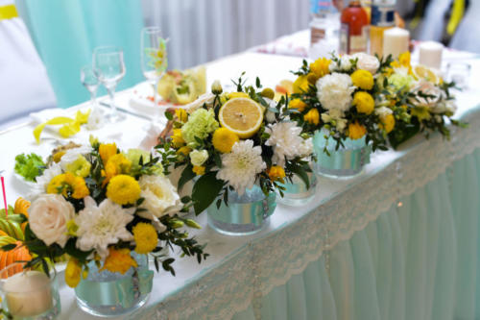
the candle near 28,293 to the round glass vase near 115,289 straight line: 0.12 metres
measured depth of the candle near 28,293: 1.07 metres
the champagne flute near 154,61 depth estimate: 1.77 metres
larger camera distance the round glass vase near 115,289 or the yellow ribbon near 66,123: The yellow ribbon
